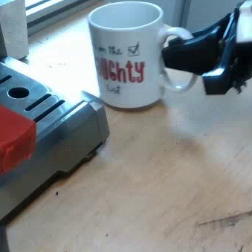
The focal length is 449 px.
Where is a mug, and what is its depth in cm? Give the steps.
Pixel: (127, 53)
Edge pixels: (135, 1), (152, 103)
Size in pixels = √((152 − 135)² + (103 − 1)²) = 103 px
Real size ≈ 11.5 cm
Depth = focal length × real size ÷ size in pixels = 449 × 11.5 ÷ 103 = 50.1 cm
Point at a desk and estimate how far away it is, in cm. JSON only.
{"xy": [213, 183], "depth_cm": 44.9}
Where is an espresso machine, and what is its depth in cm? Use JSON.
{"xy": [63, 128], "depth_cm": 39.7}
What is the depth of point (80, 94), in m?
0.43
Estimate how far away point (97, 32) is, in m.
0.46
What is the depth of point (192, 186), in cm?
44.2
